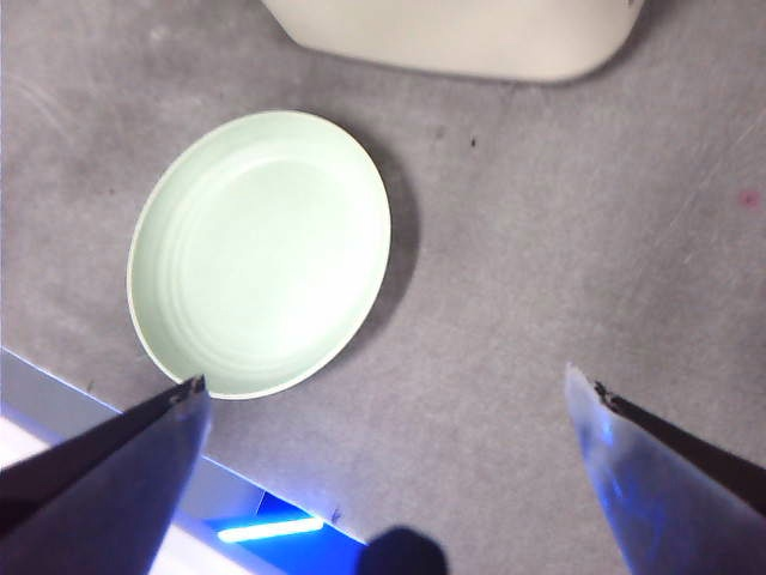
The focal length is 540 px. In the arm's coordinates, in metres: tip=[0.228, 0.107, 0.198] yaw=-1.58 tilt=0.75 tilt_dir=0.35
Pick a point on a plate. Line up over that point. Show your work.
Plate: pixel (257, 253)
Going straight down, the gripper lands at: (491, 432)
Error right in the picture ≈ -0.154 m
Error up in the picture ≈ 0.120 m
Picture right, in the arm's axes = (cos(yaw), sin(yaw)) = (cos(-1.58), sin(-1.58)) = (-0.009, -1.000)
Picture up, in the arm's axes = (-sin(yaw), cos(yaw)) = (1.000, -0.009)
Move = error right * picture right + error up * picture up = -0.154 * (-0.009, -1.000) + 0.120 * (1.000, -0.009) = (0.121, 0.153) m
Target = tip + move = (0.228, 0.107) + (0.121, 0.153) = (0.349, 0.260) m
Distance to move = sqrt(0.121^2 + 0.153^2) = 0.195 m
Lined up to begin with (within 0.02 m)? 0.195 >= 0.02, so no
